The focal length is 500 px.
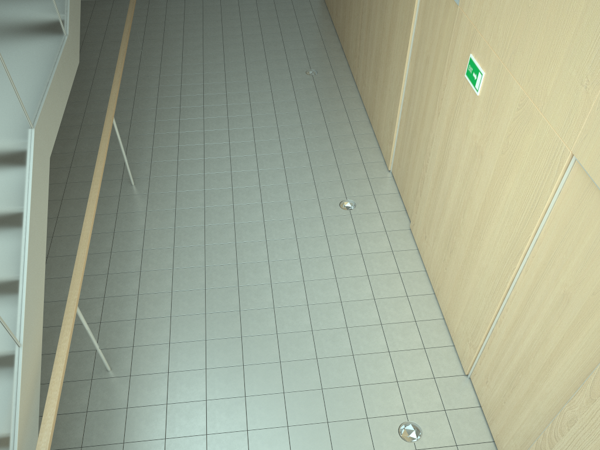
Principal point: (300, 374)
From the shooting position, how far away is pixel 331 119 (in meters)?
6.70

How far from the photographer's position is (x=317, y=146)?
6.31m

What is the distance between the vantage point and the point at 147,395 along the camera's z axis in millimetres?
4150

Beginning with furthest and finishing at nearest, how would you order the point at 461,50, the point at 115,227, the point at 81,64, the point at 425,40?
the point at 81,64 > the point at 115,227 > the point at 425,40 > the point at 461,50

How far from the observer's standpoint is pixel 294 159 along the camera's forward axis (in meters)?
6.15

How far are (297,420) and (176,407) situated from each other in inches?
39.5

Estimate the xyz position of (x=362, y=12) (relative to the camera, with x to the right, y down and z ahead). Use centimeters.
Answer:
(82, -471, 647)

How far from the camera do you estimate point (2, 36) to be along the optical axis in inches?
124

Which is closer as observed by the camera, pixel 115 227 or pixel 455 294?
pixel 455 294

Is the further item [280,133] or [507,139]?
[280,133]

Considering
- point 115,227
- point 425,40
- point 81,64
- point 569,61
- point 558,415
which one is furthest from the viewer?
point 81,64

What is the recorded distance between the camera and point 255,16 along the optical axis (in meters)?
8.67

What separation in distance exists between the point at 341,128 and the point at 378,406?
4290mm

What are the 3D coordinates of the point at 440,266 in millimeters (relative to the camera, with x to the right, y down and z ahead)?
(1297, -990, 4602)

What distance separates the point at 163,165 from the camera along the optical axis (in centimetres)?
607

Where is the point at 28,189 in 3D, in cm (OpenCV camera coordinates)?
(-182, -123, 333)

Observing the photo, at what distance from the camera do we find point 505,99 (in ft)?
10.5

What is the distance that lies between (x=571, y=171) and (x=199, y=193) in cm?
418

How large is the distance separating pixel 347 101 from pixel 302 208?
249 cm

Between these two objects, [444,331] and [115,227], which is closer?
[444,331]

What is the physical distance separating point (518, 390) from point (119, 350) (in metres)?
3.28

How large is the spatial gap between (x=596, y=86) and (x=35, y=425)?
140 inches

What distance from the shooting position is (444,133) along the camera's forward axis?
422 centimetres
